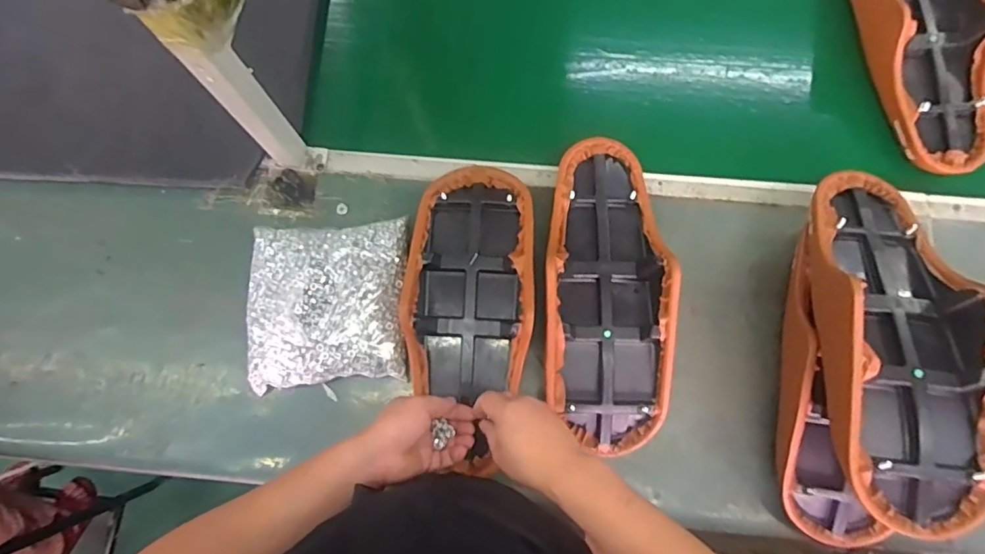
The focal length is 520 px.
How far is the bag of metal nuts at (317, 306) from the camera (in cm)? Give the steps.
Edges: (323, 228), (323, 383)
True size: about 24.0 cm
Apparent size = 383 - 228 = 155 px
Depth = focal length * true size / apparent size = 520 * 24.0 / 155 = 80.5 cm
